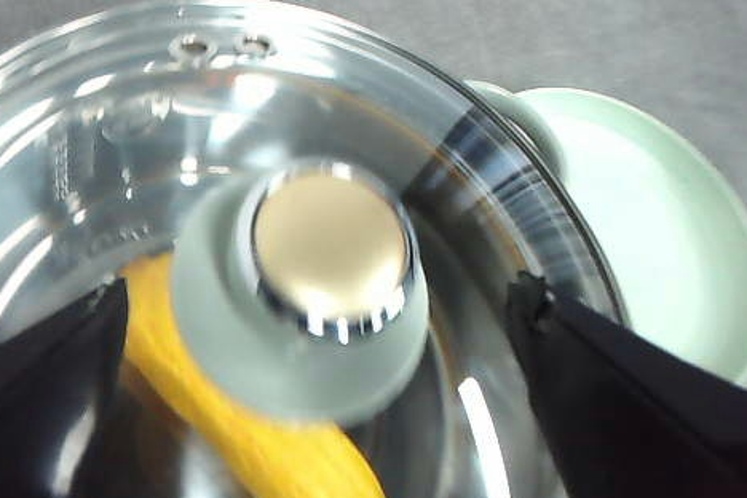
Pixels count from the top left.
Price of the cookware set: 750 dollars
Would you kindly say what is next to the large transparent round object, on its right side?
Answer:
A pale round dish that looks like a plate is next to it on the right.
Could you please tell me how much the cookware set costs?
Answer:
The cookware set costs 750 dollars.
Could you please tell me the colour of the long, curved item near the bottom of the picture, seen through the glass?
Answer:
The long, curved item is yellow.
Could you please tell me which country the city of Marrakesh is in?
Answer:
Morocco
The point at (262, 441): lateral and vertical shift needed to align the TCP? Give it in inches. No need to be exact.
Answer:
You'd go 1 inch to the left and 4 inches down.
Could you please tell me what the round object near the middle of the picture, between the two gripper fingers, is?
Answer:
It is the knob of a lid.
